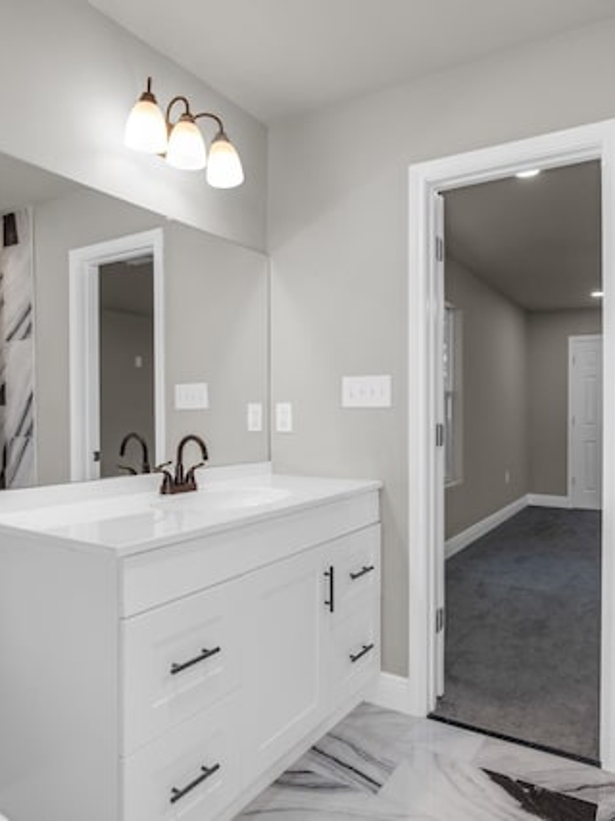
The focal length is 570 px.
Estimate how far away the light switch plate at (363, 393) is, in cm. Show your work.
Edge pixels: (340, 391), (392, 391)
Real size ≈ 20.6 cm
Size in pixels = 392 − 340 = 52 px
Depth = focal length × real size / size in pixels = 570 × 20.6 / 52 = 225.8 cm
